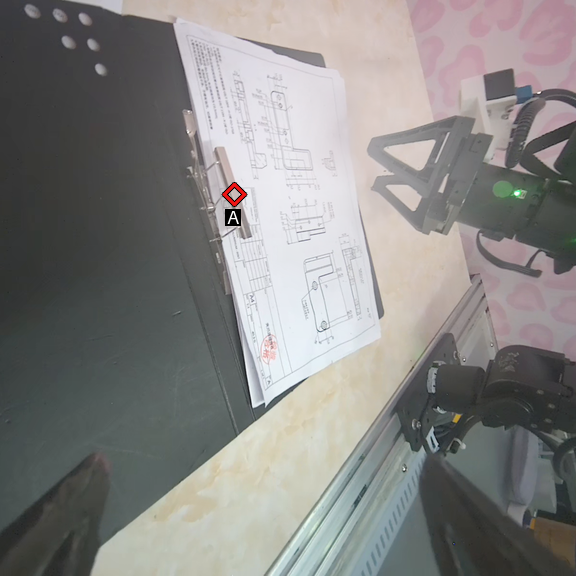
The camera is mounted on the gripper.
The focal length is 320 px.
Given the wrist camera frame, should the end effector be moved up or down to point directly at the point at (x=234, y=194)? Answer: Shift up, then it points at the point at (x=234, y=194).
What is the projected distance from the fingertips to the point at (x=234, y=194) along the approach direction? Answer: It's 0.197m.
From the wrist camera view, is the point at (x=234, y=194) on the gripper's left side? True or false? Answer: true
